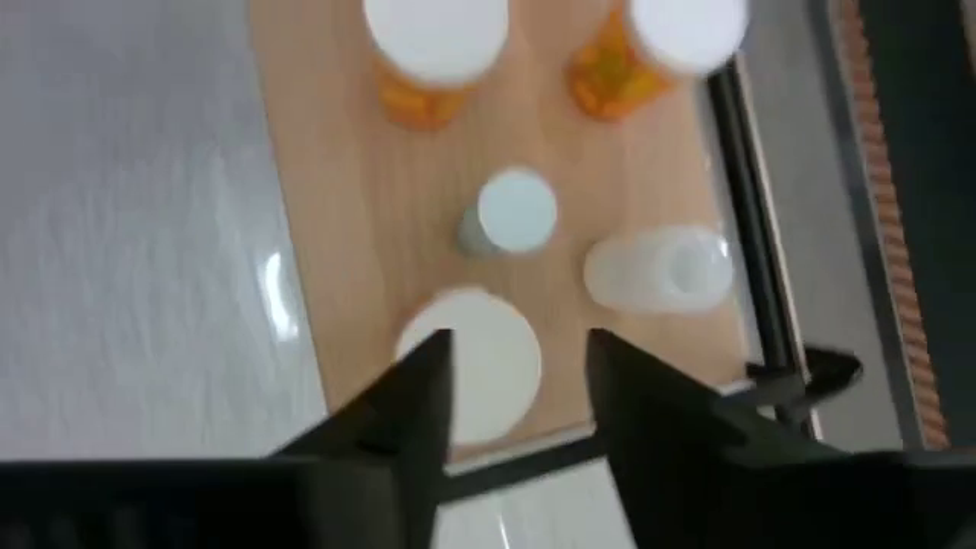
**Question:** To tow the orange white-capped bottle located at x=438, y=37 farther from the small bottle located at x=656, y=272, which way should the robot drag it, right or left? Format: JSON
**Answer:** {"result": "left"}

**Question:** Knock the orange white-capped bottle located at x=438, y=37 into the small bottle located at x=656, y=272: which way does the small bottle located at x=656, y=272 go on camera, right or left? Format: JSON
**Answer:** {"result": "right"}

